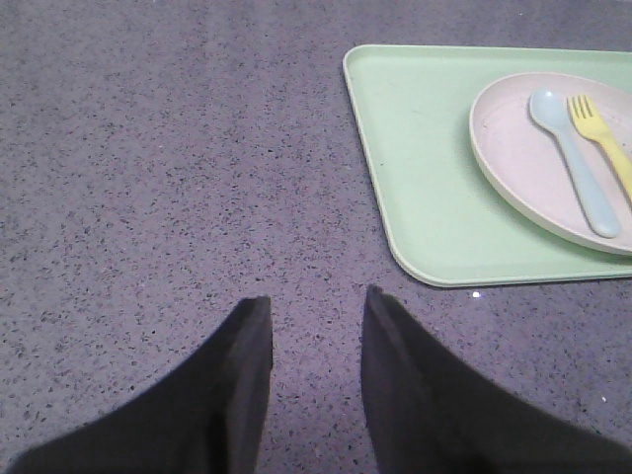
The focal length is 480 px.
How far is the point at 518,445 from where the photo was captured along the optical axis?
0.195 feet

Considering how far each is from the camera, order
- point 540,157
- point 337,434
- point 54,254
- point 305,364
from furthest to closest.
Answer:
point 540,157 → point 54,254 → point 305,364 → point 337,434

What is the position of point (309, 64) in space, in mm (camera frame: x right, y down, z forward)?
(-7, -143, 460)

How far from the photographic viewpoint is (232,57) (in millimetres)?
454

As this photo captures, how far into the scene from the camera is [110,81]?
0.413 m

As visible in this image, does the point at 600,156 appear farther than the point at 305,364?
Yes

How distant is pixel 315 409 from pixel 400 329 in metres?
0.188

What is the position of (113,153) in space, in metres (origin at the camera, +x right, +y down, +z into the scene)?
(-0.152, -0.046, 0.363)

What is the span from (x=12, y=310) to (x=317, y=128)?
250 mm

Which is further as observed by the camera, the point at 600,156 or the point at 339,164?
the point at 600,156

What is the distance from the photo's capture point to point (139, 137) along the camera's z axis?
1.234 ft

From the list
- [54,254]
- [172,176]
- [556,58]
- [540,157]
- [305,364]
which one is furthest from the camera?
[556,58]

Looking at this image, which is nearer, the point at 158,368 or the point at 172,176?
the point at 158,368

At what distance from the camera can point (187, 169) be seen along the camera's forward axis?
36.1cm

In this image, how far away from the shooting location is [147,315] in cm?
28.7

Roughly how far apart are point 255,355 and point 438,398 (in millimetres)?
40

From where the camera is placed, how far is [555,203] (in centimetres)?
37.3

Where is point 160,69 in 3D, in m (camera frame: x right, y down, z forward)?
(-0.138, -0.128, 0.430)

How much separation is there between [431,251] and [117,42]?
33.8 centimetres

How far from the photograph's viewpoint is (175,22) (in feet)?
1.570

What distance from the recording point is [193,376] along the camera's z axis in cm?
7.9

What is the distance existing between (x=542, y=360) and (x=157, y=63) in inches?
15.13

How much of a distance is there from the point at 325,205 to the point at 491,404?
287 millimetres
